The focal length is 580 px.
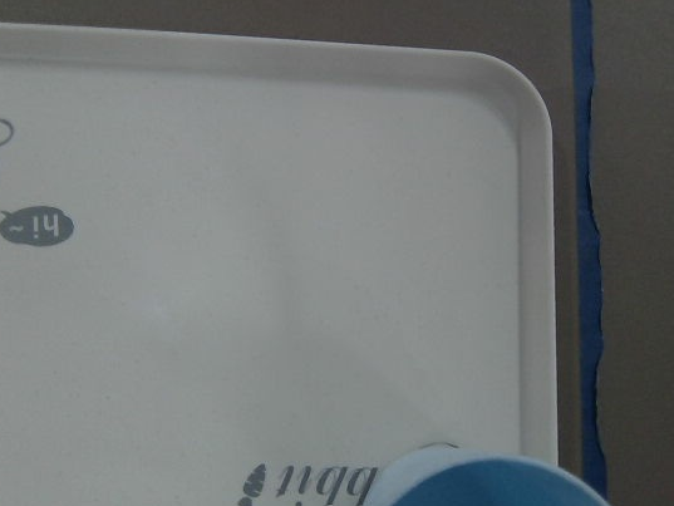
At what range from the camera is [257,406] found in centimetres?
22.4

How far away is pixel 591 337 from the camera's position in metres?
0.23

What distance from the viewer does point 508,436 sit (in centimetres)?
22.3

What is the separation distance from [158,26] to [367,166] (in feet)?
0.35

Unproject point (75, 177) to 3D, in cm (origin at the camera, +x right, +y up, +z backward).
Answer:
(-10.5, 3.0, -24.0)

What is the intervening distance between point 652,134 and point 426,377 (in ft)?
0.47

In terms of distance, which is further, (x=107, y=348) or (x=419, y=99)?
(x=419, y=99)

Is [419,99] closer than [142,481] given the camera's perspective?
No

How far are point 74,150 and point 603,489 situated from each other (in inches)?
9.84

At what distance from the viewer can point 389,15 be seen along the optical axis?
0.843ft

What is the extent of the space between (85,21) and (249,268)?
0.418ft

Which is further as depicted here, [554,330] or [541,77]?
[541,77]

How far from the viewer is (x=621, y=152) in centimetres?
24.7

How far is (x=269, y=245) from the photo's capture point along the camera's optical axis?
23.7cm

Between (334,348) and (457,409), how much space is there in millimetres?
54

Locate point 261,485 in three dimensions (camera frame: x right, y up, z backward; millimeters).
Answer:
(-28, -87, -218)

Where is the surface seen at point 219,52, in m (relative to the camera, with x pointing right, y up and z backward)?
(-0.049, 0.084, -0.248)

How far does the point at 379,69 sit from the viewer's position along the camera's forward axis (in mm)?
248

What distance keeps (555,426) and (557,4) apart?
18.3 centimetres

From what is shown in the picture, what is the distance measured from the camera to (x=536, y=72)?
0.25 m

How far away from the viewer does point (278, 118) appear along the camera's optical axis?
247 millimetres
